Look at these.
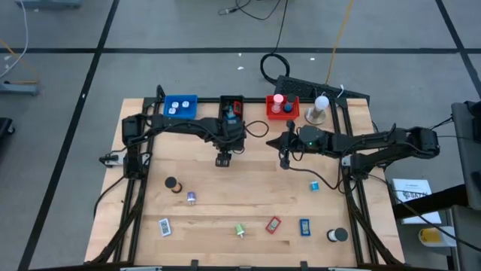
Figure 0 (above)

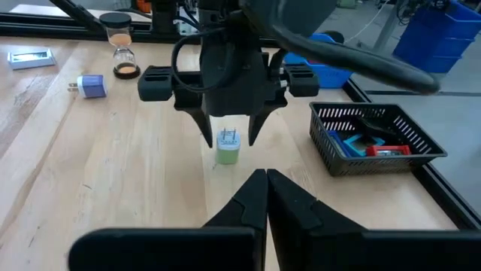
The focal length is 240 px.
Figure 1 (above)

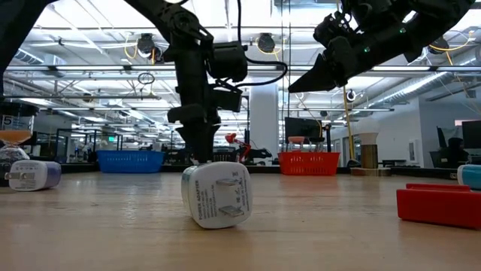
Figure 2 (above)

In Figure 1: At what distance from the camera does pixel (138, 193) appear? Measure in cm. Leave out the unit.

27.7

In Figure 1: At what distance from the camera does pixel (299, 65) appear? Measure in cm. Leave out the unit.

26.7

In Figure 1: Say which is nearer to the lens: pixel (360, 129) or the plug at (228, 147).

plug at (228, 147)

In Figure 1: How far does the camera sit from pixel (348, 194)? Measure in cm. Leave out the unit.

31.1

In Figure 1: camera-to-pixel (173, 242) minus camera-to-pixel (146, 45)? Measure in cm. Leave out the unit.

-50.3

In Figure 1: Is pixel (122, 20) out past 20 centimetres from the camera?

yes

